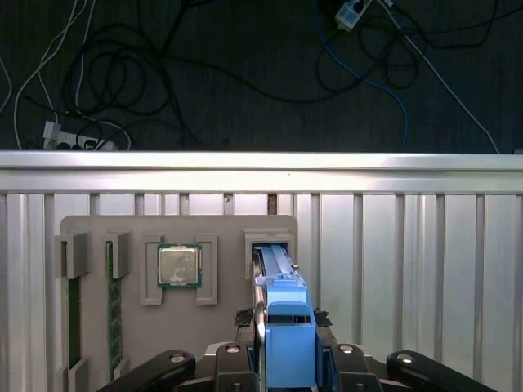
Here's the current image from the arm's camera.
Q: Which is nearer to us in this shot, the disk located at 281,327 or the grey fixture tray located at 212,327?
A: The disk
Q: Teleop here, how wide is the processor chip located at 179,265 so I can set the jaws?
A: Approximately 3.5 centimeters
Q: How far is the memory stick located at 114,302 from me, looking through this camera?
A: Approximately 26.5 centimeters
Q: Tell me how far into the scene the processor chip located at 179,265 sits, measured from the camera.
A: Approximately 27.1 centimeters
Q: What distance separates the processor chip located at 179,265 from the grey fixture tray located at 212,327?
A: Approximately 6.5 centimeters
